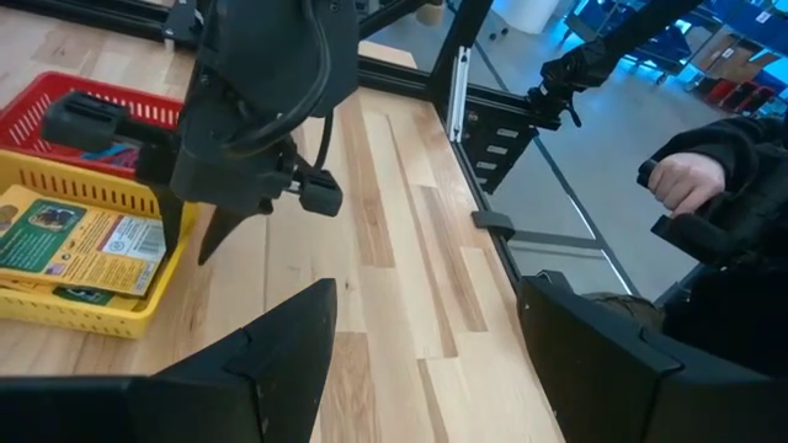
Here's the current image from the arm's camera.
* **fingers to the yellow basket seen at (86, 186) forward along the approach axis:** 215 mm
* **the red basket seen at (154, 110) left-right relation to gripper:** Left
* **gripper lateral delta to the yellow basket seen at (86, 186):** Left by 263 mm
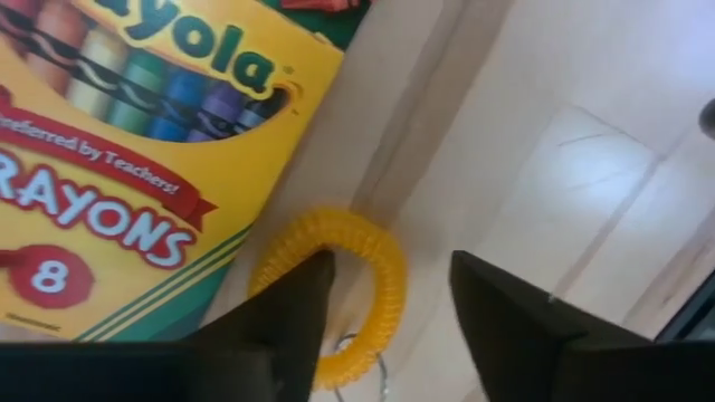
* **the yellow-and-green crayon box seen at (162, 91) left-right relation to gripper:** Left
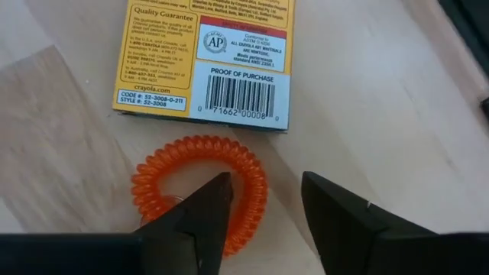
* **the orange coil left-right relation to gripper:** Left
